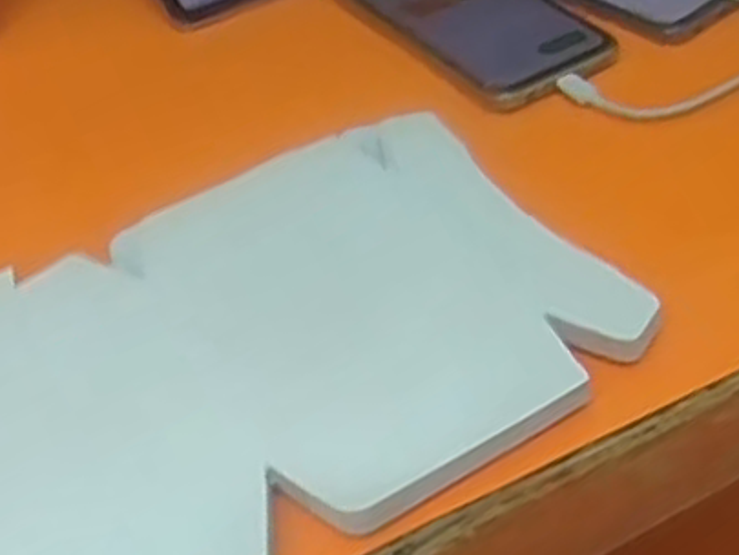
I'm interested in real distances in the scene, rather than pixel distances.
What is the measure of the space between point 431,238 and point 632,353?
9.5cm

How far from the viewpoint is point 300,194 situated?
44.8 cm

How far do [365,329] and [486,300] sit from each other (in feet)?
0.155

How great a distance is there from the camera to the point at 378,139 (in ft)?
1.543

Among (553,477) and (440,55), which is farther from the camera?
(440,55)

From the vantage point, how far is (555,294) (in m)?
0.394

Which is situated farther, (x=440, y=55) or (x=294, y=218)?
(x=440, y=55)

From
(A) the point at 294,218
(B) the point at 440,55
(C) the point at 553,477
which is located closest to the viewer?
(C) the point at 553,477

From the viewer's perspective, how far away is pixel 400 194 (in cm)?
44.0

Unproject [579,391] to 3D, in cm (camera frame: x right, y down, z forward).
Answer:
(7.0, 3.8, 36.0)

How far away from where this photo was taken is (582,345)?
37.5 cm

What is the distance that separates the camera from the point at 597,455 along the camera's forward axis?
36.0 cm

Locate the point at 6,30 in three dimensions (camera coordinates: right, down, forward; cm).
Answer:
(-19.6, -13.5, 60.5)

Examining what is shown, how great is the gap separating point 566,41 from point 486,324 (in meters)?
0.193

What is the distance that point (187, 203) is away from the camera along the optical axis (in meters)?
0.454

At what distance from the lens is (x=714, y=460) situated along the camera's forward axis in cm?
38.7

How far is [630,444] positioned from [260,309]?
0.149m

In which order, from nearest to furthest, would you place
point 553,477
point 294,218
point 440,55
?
1. point 553,477
2. point 294,218
3. point 440,55

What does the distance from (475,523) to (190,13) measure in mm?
350

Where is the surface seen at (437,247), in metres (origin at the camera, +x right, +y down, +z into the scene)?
(0.027, -0.012, 0.421)

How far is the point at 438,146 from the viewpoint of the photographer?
456 mm

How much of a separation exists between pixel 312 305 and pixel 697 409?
0.149 metres
